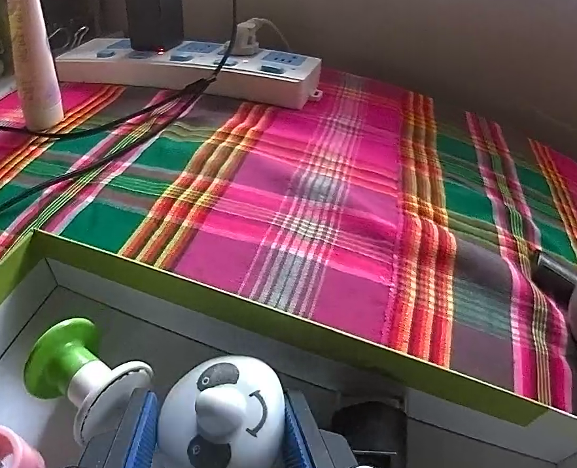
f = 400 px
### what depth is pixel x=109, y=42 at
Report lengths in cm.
The depth is 37.2cm.

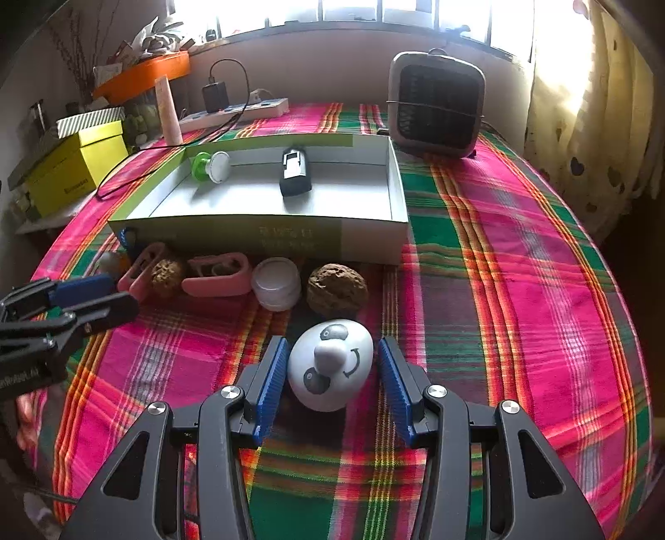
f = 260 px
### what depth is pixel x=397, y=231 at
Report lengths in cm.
The depth is 13.9cm.

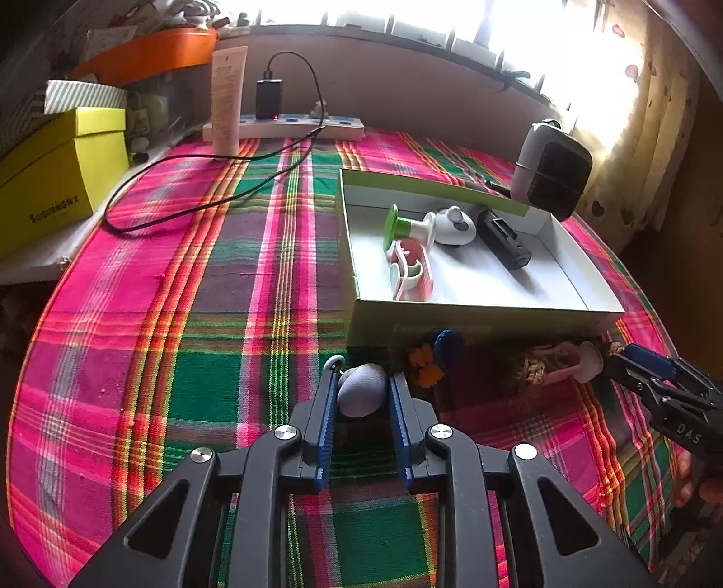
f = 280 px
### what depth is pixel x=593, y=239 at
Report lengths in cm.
The depth is 35.9cm.

